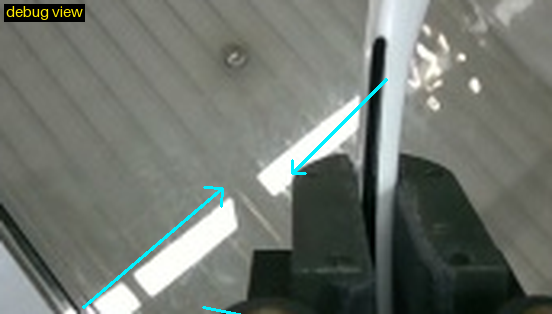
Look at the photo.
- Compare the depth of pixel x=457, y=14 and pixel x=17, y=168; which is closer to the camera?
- Looks like pixel x=17, y=168.
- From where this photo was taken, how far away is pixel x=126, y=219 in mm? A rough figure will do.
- It's about 190 mm away.
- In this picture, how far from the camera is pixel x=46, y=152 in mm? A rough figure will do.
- Roughly 195 mm from the viewpoint.
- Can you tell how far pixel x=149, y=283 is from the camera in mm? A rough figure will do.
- Around 185 mm.
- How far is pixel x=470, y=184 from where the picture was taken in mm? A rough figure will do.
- That's 201 mm.
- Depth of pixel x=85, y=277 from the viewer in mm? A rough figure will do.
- 184 mm or so.
